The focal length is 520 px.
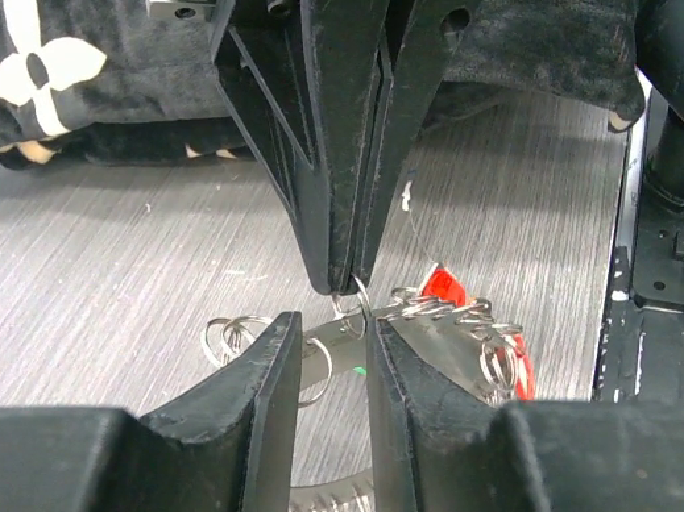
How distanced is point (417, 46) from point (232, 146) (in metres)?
0.35

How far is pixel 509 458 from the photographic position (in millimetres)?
36

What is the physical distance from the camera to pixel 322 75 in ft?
0.37

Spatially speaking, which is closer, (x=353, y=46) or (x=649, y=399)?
(x=353, y=46)

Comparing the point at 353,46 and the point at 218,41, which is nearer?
the point at 353,46

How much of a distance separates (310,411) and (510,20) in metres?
0.26

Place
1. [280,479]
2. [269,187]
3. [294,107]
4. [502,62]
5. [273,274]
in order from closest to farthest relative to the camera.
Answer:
[280,479] < [294,107] < [502,62] < [273,274] < [269,187]

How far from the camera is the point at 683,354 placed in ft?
0.95

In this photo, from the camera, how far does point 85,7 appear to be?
15.25 inches

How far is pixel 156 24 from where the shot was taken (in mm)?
371

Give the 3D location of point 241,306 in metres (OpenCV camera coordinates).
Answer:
(-0.076, 0.038, 0.394)

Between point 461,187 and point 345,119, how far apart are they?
30.0 cm

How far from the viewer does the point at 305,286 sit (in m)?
0.39

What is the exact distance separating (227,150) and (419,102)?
0.38 m

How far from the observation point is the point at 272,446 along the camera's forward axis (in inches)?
3.39

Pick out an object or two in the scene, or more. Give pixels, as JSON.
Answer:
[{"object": "wire", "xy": [444, 306]}]

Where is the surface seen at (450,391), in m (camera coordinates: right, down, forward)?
(0.019, 0.023, 0.088)

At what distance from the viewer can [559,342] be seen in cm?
31.4
